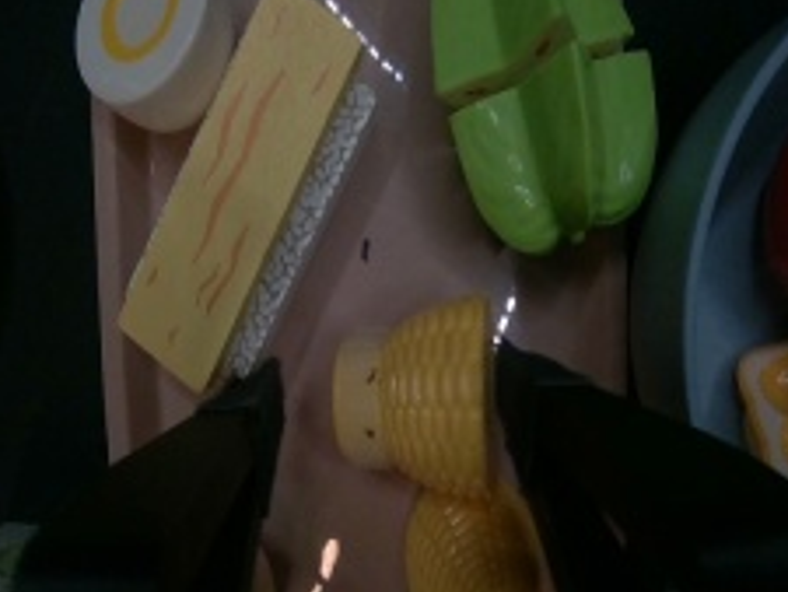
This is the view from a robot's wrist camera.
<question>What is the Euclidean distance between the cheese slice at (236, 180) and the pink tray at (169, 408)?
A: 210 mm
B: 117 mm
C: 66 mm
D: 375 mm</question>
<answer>C</answer>
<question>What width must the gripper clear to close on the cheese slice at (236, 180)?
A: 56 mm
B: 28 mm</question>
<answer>B</answer>
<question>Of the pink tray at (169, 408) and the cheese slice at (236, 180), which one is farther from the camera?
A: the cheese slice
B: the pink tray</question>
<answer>B</answer>
